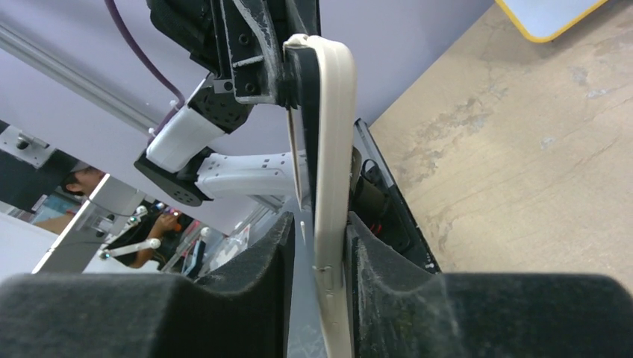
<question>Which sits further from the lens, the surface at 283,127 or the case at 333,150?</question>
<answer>The surface at 283,127</answer>
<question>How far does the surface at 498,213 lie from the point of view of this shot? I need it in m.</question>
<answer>0.362m</answer>
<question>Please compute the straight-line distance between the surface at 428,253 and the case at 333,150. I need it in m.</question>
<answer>0.336m</answer>
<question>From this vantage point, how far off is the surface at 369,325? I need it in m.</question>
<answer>0.070m</answer>
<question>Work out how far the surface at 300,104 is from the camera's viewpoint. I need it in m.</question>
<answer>0.118m</answer>
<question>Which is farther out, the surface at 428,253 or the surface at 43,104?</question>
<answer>The surface at 43,104</answer>
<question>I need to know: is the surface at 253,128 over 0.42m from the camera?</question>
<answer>Yes</answer>
